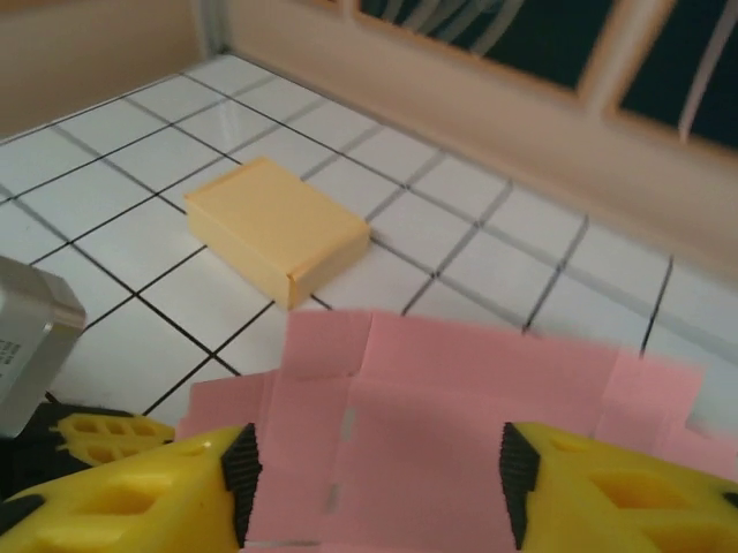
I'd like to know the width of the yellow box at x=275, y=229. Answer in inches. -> 4.4in
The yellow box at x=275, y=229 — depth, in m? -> About 0.418m.
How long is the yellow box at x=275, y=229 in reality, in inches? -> That's around 6.1in.
